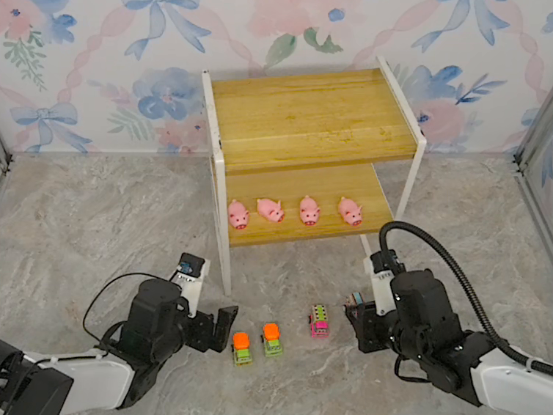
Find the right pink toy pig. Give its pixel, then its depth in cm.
(350, 211), 89.8 cm
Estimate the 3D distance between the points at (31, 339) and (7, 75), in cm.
52.4
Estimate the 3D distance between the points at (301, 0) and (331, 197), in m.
0.361
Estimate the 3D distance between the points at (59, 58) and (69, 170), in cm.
24.8
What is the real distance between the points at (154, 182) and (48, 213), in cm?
22.6
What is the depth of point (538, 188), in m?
1.221
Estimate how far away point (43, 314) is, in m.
0.985
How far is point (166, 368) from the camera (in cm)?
92.0
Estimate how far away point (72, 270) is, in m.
1.043
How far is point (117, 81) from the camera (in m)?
1.116
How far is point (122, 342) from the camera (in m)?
0.738
